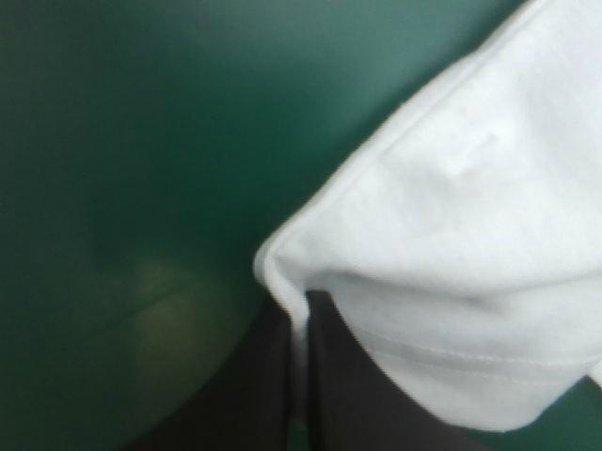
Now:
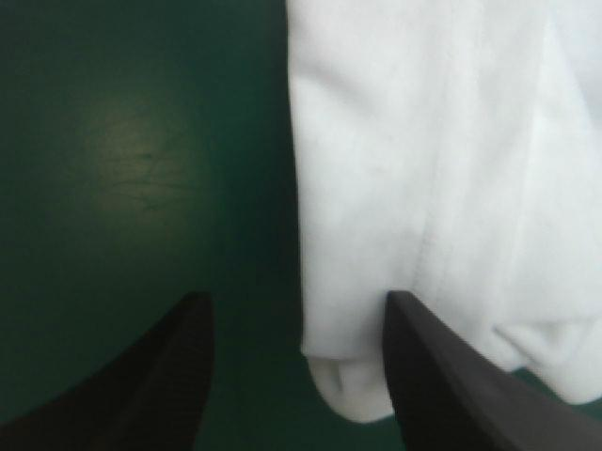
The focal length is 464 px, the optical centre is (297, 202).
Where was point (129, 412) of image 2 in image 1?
on the gripper
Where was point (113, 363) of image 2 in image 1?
on the gripper
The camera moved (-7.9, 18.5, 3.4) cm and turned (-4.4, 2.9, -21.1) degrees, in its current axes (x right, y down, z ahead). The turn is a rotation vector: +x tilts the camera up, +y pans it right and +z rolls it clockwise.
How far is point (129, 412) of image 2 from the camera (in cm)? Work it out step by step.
Match in image 1: it moves with the camera, so can't triangulate
Estimated depth ≈ 6.7 cm
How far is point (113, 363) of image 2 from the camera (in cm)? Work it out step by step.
Match in image 1: it moves with the camera, so can't triangulate
Estimated depth ≈ 8.3 cm
